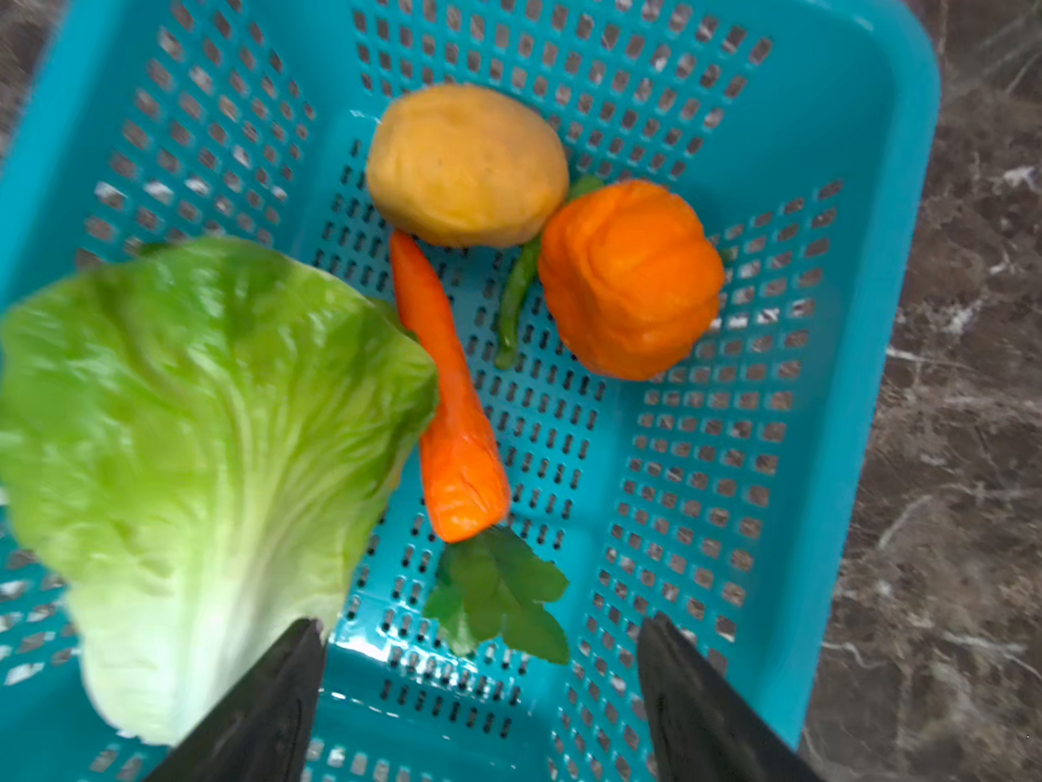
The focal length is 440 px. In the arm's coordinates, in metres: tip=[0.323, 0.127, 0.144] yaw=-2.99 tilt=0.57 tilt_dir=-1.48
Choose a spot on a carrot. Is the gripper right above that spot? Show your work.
Carrot: at (464, 474)
Spot straight below the gripper: (463, 536)
Gap right in the image ~ 0.000 m
Gap up in the image ~ 0.025 m
Image right, in the arm's axes = (cos(yaw), sin(yaw)) = (cos(-2.99), sin(-2.99)) = (-0.989, -0.151)
Image up, in the arm's axes = (-sin(yaw), cos(yaw)) = (0.151, -0.989)
Move = gap right * image right + gap up * image up = 0.000 * (-0.989, -0.151) + 0.025 * (0.151, -0.989) = (0.004, -0.025) m
Target = tip + move = (0.323, 0.127) + (0.004, -0.025) = (0.327, 0.102) m
Distance to move = sqrt(0.004**2 + (-0.025)**2) = 0.025 m
Lined up (within 0.02 m)? 0.025 >= 0.02, so no
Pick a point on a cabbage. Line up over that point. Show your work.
Cabbage: at (212, 403)
Spot straight below the gripper: (463, 536)
Gap right in the image ~ -0.072 m
Gap up in the image ~ 0.050 m
Image right, in the arm's axes = (cos(yaw), sin(yaw)) = (cos(-2.99), sin(-2.99)) = (-0.989, -0.151)
Image up, in the arm's axes = (-sin(yaw), cos(yaw)) = (0.151, -0.989)
Move = gap right * image right + gap up * image up = -0.072 * (-0.989, -0.151) + 0.050 * (0.151, -0.989) = (0.079, -0.039) m
Target = tip + move = (0.323, 0.127) + (0.079, -0.039) = (0.402, 0.088) m
Distance to move = sqrt(0.079**2 + (-0.039)**2) = 0.088 m
Lined up before the move (within 0.02 m)? 0.088 >= 0.02, so no
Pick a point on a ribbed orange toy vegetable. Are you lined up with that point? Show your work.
Ribbed orange toy vegetable: at (629, 256)
Spot straight below the gripper: (463, 536)
Gap right in the image ~ 0.061 m
Gap up in the image ~ 0.104 m
Image right, in the arm's axes = (cos(yaw), sin(yaw)) = (cos(-2.99), sin(-2.99)) = (-0.989, -0.151)
Image up, in the arm's axes = (-sin(yaw), cos(yaw)) = (0.151, -0.989)
Move = gap right * image right + gap up * image up = 0.061 * (-0.989, -0.151) + 0.104 * (0.151, -0.989) = (-0.045, -0.112) m
Target = tip + move = (0.323, 0.127) + (-0.045, -0.112) = (0.278, 0.015) m
Distance to move = sqrt((-0.045)**2 + (-0.112)**2) = 0.121 m
Lined up (within 0.02 m)? 0.121 >= 0.02, so no
